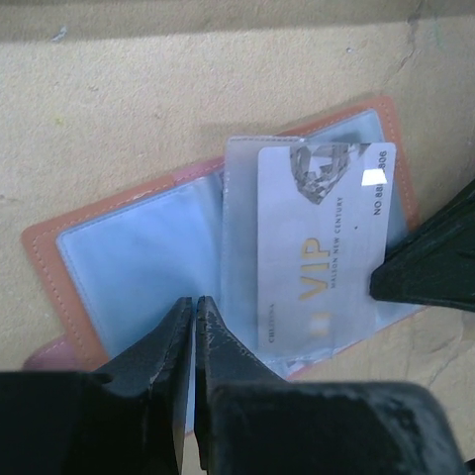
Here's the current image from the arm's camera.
The pale credit card at pixel x=325, y=237 is located 5.8 cm from the end effector's fingertips.
To bring the tool in line with the reddish-brown card holder at pixel x=44, y=254, nudge it left.
Counting only the direction the gripper points, the reddish-brown card holder at pixel x=44, y=254 is ahead of the jaw tips by 1.0 cm.
